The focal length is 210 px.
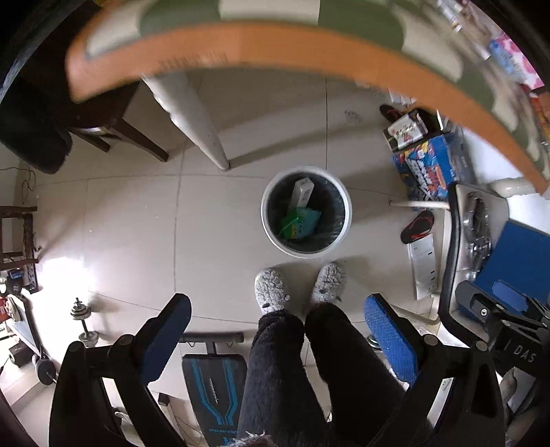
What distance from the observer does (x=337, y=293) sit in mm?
769

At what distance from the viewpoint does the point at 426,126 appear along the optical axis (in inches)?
22.28

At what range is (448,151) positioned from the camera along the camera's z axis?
0.500 meters

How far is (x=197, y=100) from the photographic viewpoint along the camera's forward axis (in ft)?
1.001

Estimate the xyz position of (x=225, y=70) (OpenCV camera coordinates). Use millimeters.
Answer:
(-243, -779, 761)

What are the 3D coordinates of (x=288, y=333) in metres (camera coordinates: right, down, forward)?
(0.034, 0.290, 0.563)

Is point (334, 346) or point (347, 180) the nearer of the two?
point (334, 346)

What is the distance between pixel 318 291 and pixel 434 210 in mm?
747

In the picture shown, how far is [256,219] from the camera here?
807 mm

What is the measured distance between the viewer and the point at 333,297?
76.2 cm

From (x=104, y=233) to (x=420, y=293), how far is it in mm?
1584

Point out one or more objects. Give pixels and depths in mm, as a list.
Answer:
- sandal [418,225]: 835 mm
- green-blue packet [299,224]: 640 mm
- white round trash bin [346,220]: 562 mm
- white carton [303,193]: 593 mm
- bench [215,382]: 707 mm

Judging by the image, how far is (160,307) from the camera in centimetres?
79.4

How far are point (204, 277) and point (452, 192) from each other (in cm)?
92.1

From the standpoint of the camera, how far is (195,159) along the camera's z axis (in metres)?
0.778

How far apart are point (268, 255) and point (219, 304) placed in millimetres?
286

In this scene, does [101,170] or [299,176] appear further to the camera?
[101,170]

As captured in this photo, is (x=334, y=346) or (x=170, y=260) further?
(x=170, y=260)
